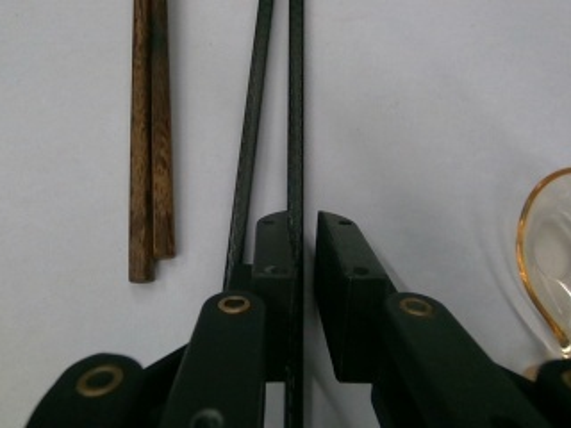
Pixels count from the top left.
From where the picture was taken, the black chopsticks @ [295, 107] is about 127 mm away.
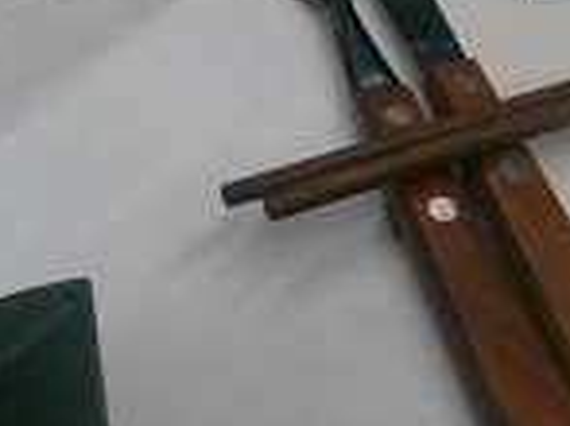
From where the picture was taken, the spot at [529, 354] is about 138 mm away.
